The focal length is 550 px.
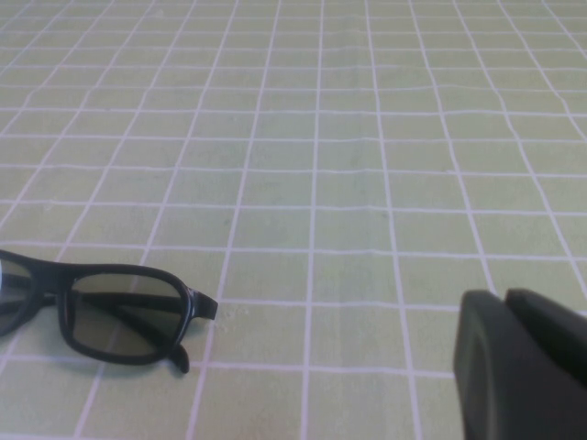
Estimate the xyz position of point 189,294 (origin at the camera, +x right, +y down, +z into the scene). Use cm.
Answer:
(-5.5, 3.4, 30.2)

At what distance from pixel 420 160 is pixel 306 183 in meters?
0.095

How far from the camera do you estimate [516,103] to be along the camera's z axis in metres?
0.505

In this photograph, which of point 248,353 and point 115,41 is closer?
point 248,353

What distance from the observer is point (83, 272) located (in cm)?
32.4

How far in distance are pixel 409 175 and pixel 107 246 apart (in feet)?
0.735

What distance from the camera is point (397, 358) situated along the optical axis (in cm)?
29.8

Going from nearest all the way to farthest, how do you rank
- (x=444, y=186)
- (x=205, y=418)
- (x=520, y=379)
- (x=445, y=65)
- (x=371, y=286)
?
1. (x=520, y=379)
2. (x=205, y=418)
3. (x=371, y=286)
4. (x=444, y=186)
5. (x=445, y=65)

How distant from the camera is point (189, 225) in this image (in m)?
0.379

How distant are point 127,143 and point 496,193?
290mm

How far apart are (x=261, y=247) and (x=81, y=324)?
4.65 inches

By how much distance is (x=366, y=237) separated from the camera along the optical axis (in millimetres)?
371

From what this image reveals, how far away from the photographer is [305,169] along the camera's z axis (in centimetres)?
43.0

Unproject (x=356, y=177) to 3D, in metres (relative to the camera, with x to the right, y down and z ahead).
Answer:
(0.049, -0.041, 0.422)

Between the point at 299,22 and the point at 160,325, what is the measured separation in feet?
1.500

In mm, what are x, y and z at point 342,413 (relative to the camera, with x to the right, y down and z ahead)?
(25, 89, 274)

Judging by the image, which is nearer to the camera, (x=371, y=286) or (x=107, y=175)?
(x=371, y=286)

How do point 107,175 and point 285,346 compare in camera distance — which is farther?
point 107,175

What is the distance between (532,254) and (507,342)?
294mm

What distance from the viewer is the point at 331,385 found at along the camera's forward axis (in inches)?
11.25

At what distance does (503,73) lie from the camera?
0.549 meters

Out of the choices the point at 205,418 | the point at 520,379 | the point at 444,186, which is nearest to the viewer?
the point at 520,379

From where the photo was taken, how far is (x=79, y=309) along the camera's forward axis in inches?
12.56
